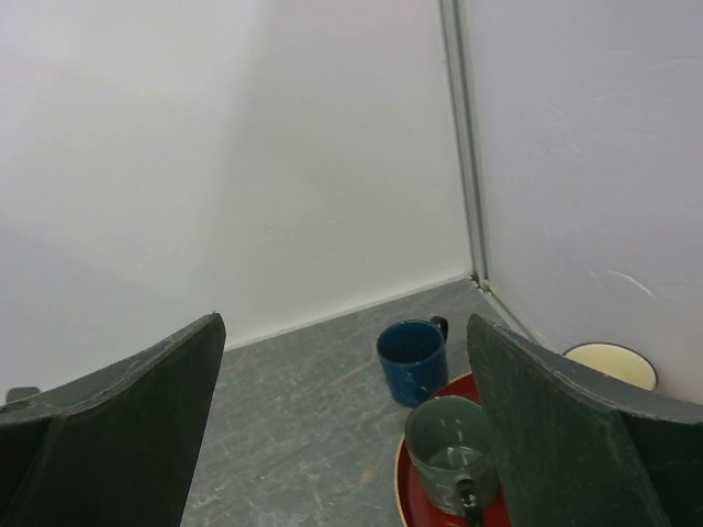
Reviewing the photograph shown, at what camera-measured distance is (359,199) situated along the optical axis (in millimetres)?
744

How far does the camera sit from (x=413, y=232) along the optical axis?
789 millimetres

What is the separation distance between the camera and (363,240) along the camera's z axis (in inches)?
30.68

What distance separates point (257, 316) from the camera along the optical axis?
809 millimetres

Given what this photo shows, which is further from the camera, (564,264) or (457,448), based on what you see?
(564,264)

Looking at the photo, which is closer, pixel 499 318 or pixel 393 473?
pixel 393 473

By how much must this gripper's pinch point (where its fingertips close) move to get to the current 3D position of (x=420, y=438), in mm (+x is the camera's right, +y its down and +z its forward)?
(77, 163, 304)

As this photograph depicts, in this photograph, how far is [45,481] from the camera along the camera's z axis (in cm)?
6.2

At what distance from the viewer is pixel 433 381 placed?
549mm

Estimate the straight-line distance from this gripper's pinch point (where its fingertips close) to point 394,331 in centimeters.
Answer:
45.5

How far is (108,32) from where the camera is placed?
58.1cm

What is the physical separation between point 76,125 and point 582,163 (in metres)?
0.677

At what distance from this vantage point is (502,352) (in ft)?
0.377

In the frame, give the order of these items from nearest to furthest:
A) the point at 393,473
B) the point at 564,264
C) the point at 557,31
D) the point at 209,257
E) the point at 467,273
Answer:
1. the point at 557,31
2. the point at 393,473
3. the point at 564,264
4. the point at 209,257
5. the point at 467,273

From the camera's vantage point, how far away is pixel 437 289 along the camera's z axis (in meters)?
0.794

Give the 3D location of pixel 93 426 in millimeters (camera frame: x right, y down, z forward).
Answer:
(-44, 28, 73)

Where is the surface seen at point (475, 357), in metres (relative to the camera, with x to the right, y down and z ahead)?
(0.041, 0.030, 0.139)

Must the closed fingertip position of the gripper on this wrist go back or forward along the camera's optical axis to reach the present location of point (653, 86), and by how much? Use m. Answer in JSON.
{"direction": "forward", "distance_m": 0.198}

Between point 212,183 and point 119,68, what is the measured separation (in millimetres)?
202

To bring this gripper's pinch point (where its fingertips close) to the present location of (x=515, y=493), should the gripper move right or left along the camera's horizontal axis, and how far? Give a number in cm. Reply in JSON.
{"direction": "right", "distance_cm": 4.4}

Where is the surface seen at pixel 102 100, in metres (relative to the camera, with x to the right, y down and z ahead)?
(-0.357, -0.237, 0.614)

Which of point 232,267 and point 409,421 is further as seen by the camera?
point 232,267

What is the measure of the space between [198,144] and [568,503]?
68.3 centimetres

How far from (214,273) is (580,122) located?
596 millimetres

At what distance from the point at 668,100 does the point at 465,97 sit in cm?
37.1

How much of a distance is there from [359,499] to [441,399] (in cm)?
15.0

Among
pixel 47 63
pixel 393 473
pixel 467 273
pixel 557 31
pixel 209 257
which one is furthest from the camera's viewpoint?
pixel 467 273
